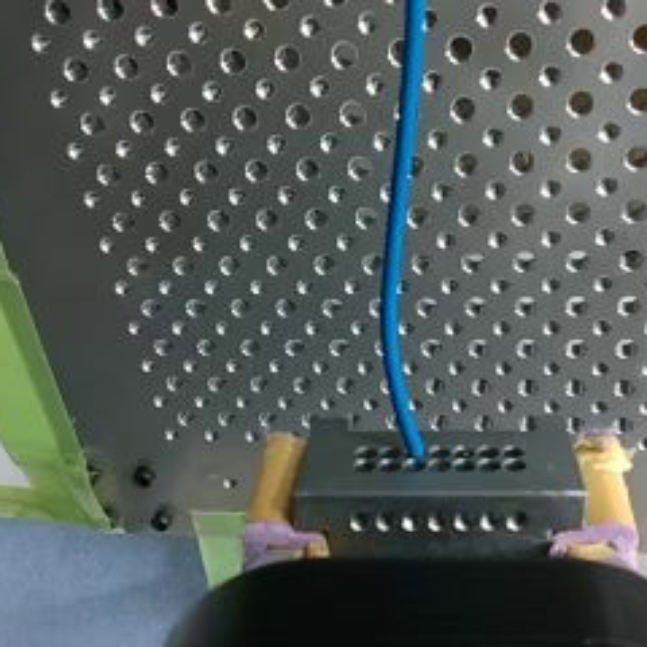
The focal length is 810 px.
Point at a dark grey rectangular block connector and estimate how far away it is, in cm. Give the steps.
Location: (481, 500)
Edge pixels: (297, 486), (580, 486)
Size in pixels = 580 - 297 = 283 px
True size ≈ 3.8 cm
Distance = focal length × true size / size in pixels = 810 × 3.8 / 283 = 10.9 cm
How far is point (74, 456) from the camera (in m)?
0.40
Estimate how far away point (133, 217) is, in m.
0.32
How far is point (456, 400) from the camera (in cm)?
35.3
